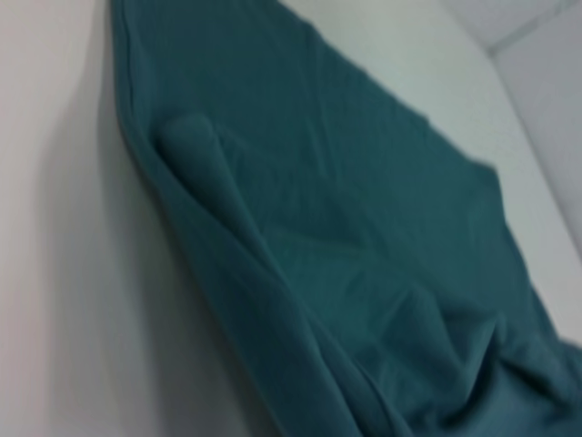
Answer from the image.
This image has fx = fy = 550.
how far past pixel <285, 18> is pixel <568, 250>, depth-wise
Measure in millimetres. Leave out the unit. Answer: 344
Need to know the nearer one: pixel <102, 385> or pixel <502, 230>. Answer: pixel <102, 385>
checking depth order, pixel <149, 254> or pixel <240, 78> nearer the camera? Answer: pixel <149, 254>
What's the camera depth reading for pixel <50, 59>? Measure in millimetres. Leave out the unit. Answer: 245
